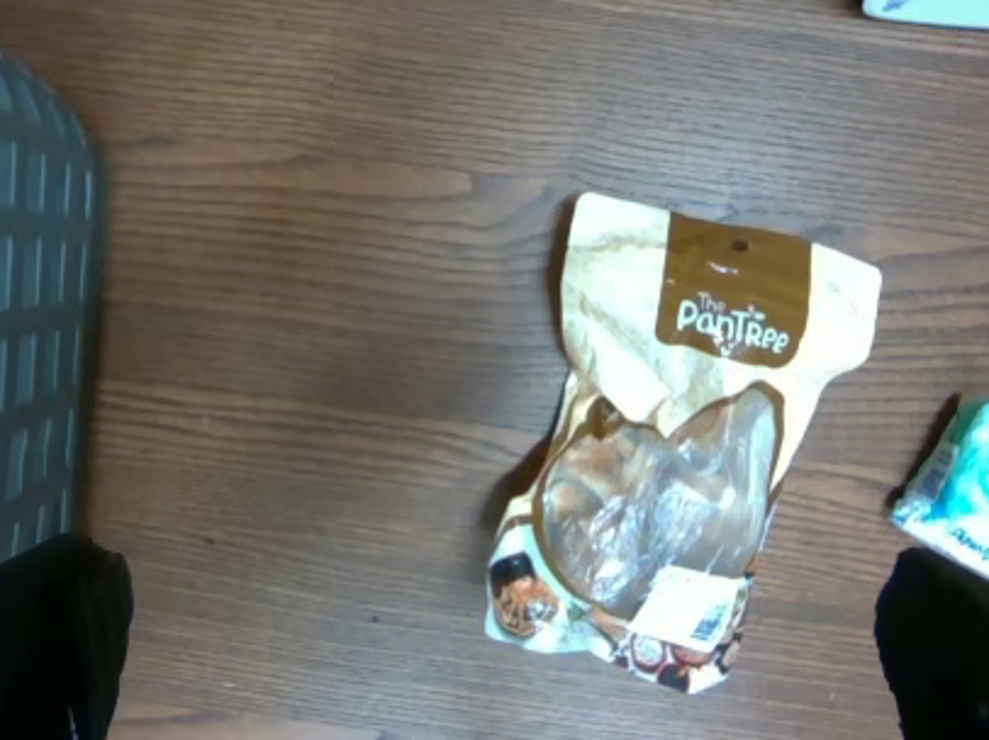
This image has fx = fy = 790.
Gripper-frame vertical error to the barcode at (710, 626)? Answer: Down: 22.9 centimeters
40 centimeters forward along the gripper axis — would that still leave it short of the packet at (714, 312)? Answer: No
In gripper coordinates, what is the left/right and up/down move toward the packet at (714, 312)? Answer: Right: 9.8 centimeters, then down: 8.7 centimeters
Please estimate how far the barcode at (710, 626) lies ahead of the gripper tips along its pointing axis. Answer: 19.7 centimeters
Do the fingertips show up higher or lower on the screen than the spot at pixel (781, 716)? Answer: Higher
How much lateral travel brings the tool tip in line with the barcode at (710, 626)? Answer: Right: 10.2 centimeters
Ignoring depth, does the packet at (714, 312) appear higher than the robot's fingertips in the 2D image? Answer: Yes
